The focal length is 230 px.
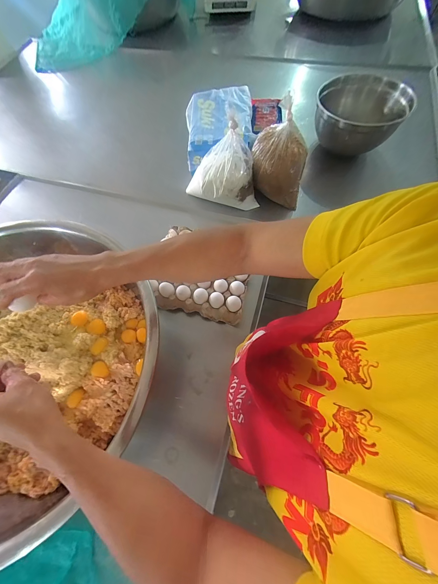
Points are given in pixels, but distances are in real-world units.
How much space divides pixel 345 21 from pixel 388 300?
2.29 metres

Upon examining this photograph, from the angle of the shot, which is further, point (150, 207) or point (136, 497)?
point (150, 207)

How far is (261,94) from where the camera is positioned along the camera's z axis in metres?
1.56

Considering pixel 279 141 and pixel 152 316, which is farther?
pixel 279 141

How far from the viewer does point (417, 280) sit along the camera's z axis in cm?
18.6

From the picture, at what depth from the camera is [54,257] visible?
1.017 ft

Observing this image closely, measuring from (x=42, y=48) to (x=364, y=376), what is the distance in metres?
2.29

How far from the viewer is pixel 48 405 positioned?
274 mm

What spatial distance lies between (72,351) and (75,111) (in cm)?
140.3

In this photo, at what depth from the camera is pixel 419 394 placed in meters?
0.15

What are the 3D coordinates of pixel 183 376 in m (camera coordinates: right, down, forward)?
(-0.096, 0.219, 0.582)

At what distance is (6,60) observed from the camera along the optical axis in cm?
122.4

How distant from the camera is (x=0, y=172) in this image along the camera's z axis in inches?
35.82

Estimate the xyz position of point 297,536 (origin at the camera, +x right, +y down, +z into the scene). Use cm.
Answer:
(6.2, 20.1, 18.8)

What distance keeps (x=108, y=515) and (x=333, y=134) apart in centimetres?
115.3

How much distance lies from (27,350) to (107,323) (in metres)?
0.16

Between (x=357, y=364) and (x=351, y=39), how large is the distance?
89.52 inches

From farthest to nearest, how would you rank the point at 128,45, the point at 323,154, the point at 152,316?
the point at 128,45
the point at 323,154
the point at 152,316

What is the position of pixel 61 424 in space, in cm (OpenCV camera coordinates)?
(-19.8, 16.6, 27.0)

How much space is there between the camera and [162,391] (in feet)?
1.84

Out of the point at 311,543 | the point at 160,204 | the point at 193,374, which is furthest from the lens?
the point at 160,204

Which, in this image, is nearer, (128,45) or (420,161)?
(420,161)

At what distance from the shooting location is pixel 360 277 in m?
0.23
